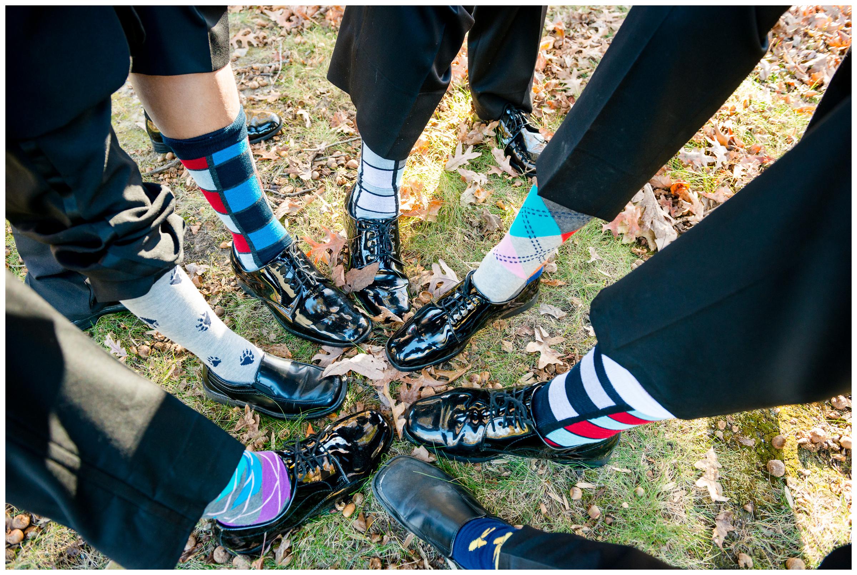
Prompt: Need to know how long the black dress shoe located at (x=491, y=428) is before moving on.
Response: about 31.3 cm

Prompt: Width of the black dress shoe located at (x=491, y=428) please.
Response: about 10.7 cm

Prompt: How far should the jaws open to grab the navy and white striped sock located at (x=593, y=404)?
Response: about 10.7 cm

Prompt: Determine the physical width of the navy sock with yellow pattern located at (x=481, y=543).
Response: about 8.4 cm

